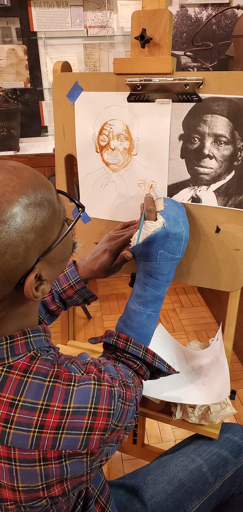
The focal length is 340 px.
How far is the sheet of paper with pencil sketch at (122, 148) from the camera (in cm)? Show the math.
Edges: (120, 92), (120, 221)
Actual size ≈ 36.2 cm
Size in the image = 221 − 92 = 129 px
Distance from the camera = focal length × actual size ÷ size in the image = 340 × 36.2 ÷ 129 = 95.4 cm
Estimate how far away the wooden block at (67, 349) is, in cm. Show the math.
Edges: (56, 346), (81, 352)
Actual size ≈ 8.5 cm
Size in the image = √((81 − 56)² + (352 − 346)²) = 26 px
Distance from the camera = focal length × actual size ÷ size in the image = 340 × 8.5 ÷ 26 = 111.2 cm
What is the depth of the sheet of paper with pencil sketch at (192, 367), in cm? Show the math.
Edges: (143, 384), (230, 383)
Actual size ≈ 24.6 cm
Size in the image = √((230 − 143)² + (384 − 383)²) = 87 px
Distance from the camera = focal length × actual size ÷ size in the image = 340 × 24.6 ÷ 87 = 96.1 cm
